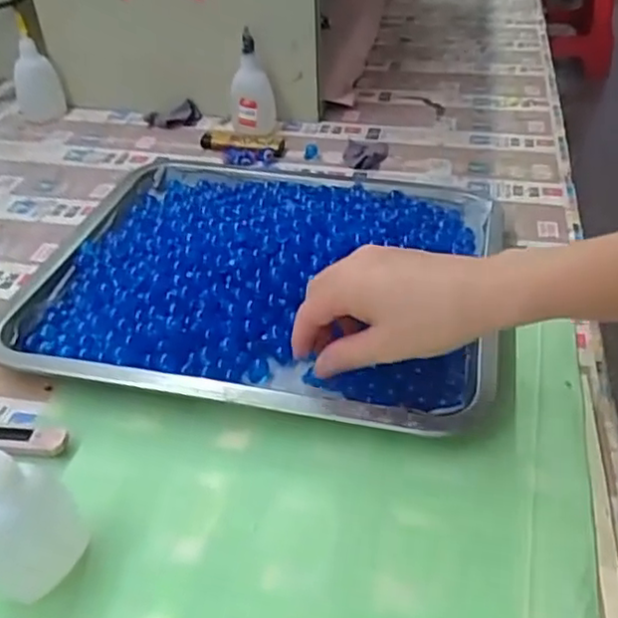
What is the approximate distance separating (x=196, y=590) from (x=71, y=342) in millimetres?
187

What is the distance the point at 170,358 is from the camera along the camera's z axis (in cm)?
40.1

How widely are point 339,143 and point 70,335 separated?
346mm

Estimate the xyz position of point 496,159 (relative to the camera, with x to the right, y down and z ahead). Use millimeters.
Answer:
(177, -141, 624)

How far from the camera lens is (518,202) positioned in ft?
1.841

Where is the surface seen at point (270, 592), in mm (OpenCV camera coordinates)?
(-17, 128, 312)

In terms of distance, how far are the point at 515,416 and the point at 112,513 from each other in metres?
0.216

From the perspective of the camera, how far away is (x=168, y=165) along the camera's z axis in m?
0.599

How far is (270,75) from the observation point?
673 millimetres

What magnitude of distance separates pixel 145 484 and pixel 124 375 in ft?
0.210

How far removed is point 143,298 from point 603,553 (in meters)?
0.297

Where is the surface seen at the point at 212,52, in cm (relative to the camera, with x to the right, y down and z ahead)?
(-10.4, -27.7, 71.9)

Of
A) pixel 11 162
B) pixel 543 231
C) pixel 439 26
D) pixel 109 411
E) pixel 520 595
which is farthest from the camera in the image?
pixel 439 26

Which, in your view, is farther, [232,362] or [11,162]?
[11,162]

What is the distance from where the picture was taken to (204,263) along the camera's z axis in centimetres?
44.8

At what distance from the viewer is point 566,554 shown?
0.319m

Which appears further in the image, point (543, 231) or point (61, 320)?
point (543, 231)

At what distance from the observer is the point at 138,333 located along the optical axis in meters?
0.415

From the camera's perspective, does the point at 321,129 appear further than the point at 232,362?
Yes

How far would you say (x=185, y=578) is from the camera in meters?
0.319

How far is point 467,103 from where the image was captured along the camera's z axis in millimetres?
735

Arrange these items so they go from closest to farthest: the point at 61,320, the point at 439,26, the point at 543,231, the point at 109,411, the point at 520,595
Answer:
1. the point at 520,595
2. the point at 109,411
3. the point at 61,320
4. the point at 543,231
5. the point at 439,26

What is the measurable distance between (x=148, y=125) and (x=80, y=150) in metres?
0.077
